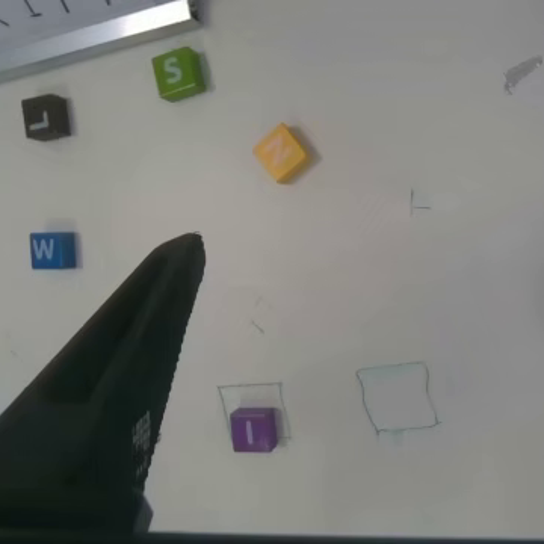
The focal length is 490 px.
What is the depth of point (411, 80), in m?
0.33
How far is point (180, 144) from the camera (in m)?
0.37
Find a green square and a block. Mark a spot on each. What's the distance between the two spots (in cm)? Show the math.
Green square: at (179, 77), depth ≈ 34.7 cm
Block: at (44, 108), depth ≈ 37.3 cm
Gap across the image ≈ 11.3 cm
Depth gap = 37.3 - 34.7 = 2.6 cm
Distance = sqrt(gap across the image^2 + depth gap^2) = sqrt(11.3^2 + 2.6^2) = 11.6 cm
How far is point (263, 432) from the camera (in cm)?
35.7
